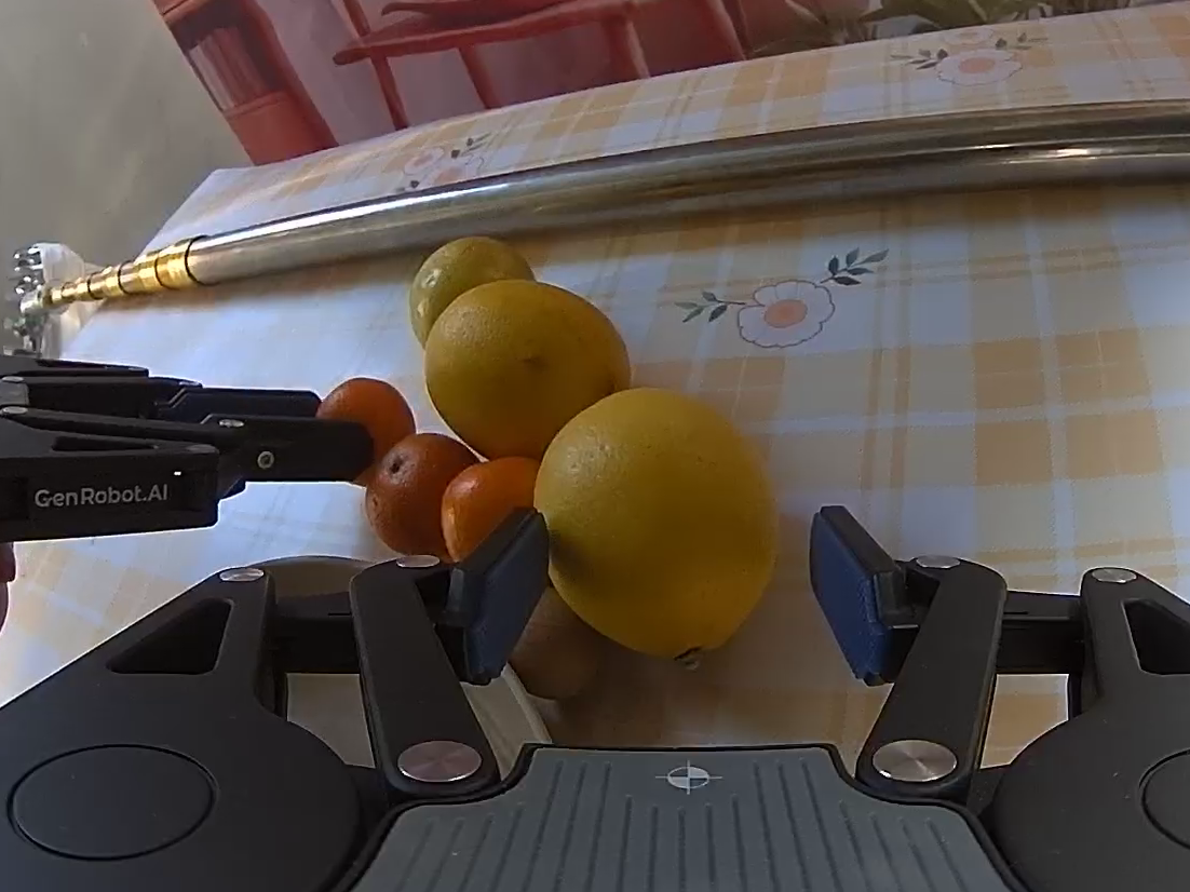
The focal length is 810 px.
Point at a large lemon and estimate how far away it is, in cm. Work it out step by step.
Pixel: (652, 495)
Opposite edges: (633, 390), (684, 653)
Span in the image = sqrt((684 - 633)**2 + (653 - 390)**2) = 268 px
Physical span ~ 5.7 cm
Depth = focal length * physical span / span in the image = 810 * 5.7 / 268 = 17.2 cm
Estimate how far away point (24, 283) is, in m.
0.538
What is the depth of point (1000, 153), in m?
0.245
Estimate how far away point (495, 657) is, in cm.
9.6
